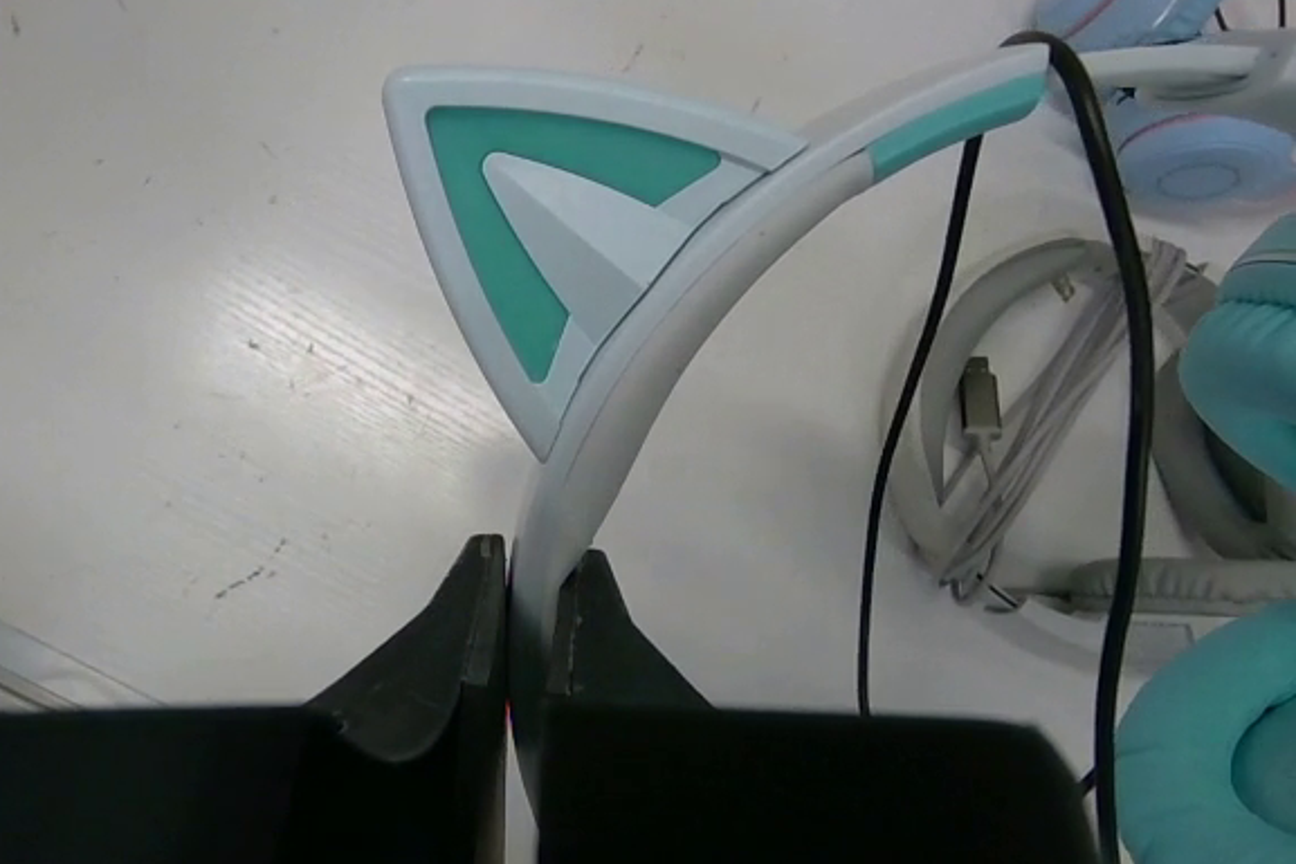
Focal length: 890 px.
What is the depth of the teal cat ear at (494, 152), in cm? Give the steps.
Physical span ≈ 4.1 cm
Edge pixels: (398, 73), (650, 282)
Apparent span = √((650 − 398)² + (282 − 73)²) = 327 px
Depth = focal length × physical span / apparent span = 890 × 4.1 / 327 = 11.2 cm
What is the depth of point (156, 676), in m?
0.39
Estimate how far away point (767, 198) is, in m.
0.11
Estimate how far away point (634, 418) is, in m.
0.12
